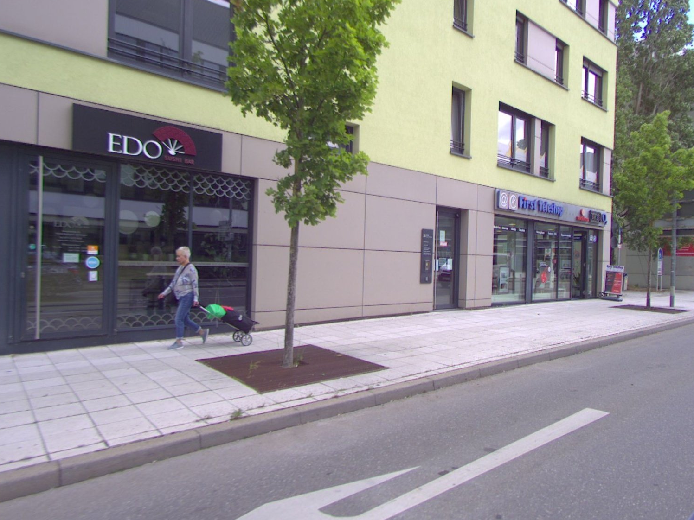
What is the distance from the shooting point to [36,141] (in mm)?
6709

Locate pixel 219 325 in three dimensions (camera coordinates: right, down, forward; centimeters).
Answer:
(-216, 107, 786)

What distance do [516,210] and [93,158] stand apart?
1162cm

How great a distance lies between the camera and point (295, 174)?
645 cm

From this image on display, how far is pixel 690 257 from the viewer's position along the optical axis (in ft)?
95.9

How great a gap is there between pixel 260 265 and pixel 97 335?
2.93 metres

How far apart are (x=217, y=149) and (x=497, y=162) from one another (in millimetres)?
8772

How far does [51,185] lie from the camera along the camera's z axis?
33.8 ft

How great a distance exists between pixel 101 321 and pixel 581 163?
16.6 meters

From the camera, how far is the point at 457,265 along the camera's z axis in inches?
515

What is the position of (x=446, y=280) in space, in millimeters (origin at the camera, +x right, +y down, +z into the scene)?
(3151, 606, 14407)

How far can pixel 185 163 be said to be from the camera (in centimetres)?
785

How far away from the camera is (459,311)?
12.3 m

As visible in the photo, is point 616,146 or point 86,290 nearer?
point 86,290

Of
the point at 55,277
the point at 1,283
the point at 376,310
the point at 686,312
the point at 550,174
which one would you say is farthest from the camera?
the point at 550,174

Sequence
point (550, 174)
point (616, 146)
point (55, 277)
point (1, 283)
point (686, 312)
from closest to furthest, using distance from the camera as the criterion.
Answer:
point (1, 283) < point (55, 277) < point (686, 312) < point (550, 174) < point (616, 146)

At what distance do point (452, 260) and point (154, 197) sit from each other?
26.2ft

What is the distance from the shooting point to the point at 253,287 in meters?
8.96

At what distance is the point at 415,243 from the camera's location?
11570 millimetres

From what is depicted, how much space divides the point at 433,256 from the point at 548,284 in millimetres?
7491

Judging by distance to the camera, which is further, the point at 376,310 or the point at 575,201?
the point at 575,201

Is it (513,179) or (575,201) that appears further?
(575,201)

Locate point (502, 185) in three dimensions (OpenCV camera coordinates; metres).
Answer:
(4.73, -2.19, 13.89)
